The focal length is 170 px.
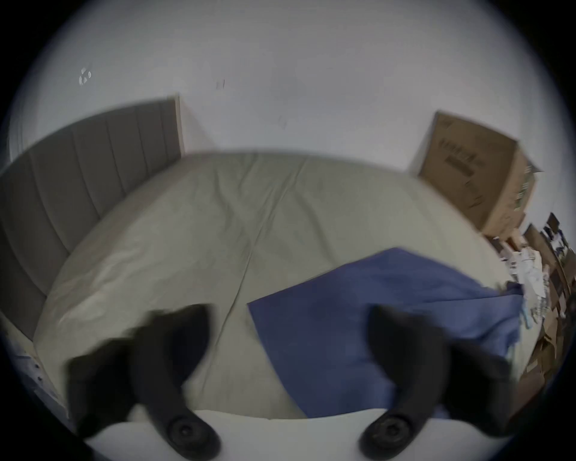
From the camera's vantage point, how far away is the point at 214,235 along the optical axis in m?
0.311

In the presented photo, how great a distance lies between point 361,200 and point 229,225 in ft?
1.203

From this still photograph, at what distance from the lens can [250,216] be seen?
36.3 centimetres

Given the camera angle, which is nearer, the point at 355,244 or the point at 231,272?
the point at 231,272

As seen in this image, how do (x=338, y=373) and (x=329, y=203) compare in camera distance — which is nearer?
(x=338, y=373)

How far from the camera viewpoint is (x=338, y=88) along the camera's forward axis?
0.639m

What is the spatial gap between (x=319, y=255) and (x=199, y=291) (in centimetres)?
20.2

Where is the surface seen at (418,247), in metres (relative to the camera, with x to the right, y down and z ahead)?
(0.301, 0.038, 0.321)

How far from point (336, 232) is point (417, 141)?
99.7 cm

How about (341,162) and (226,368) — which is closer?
(226,368)

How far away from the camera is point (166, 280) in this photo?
22.1 centimetres

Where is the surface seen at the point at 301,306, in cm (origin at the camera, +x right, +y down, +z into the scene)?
(1.7, 10.1, 21.4)

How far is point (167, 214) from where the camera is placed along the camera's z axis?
0.354 m

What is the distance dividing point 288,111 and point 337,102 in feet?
0.859

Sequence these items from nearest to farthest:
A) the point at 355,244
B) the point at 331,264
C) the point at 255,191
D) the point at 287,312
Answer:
the point at 287,312 → the point at 331,264 → the point at 355,244 → the point at 255,191

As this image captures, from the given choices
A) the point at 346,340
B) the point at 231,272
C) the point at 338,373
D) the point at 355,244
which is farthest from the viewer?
the point at 355,244

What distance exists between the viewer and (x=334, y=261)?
0.924ft

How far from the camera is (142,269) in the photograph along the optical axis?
0.753ft

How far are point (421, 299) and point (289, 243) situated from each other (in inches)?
9.83

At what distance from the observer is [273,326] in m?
0.190

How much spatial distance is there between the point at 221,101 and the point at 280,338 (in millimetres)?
1004

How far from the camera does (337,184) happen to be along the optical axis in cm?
53.3

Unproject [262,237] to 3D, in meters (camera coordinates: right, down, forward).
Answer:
(-0.047, 0.011, 0.315)
